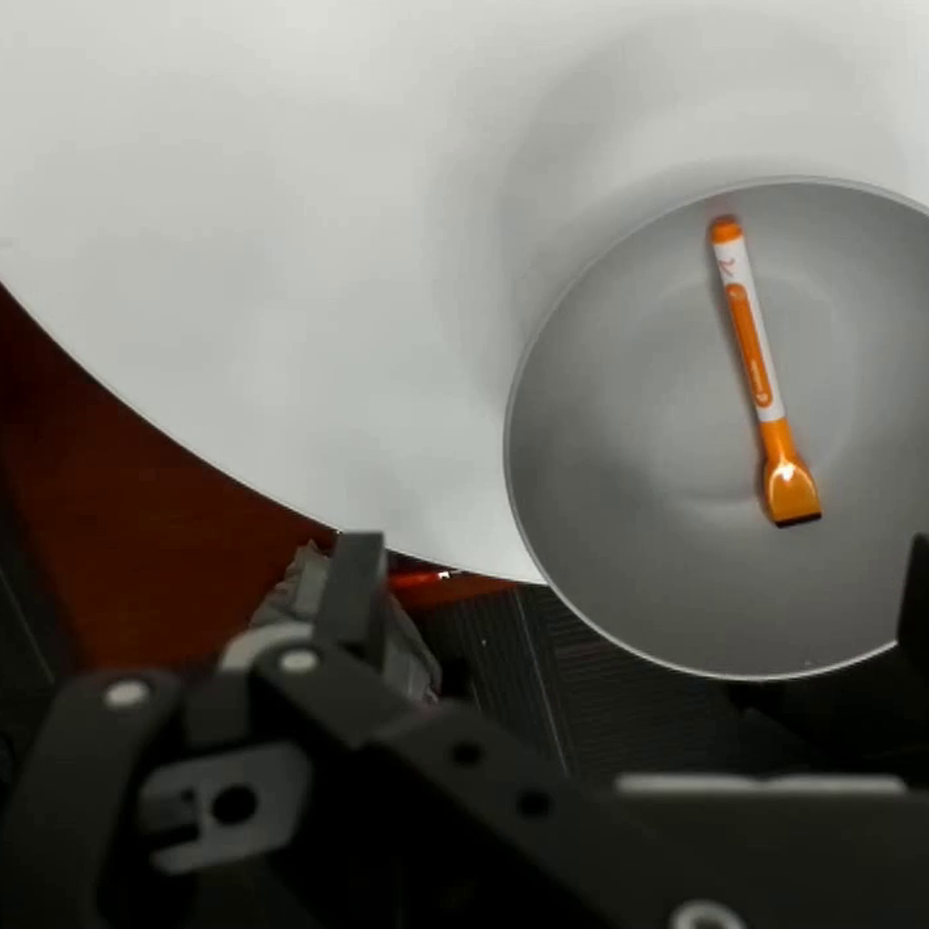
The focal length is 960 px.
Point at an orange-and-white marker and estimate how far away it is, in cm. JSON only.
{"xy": [752, 353], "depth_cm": 32.5}
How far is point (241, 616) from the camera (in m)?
1.278
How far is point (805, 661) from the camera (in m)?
0.312
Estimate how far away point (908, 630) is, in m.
0.158
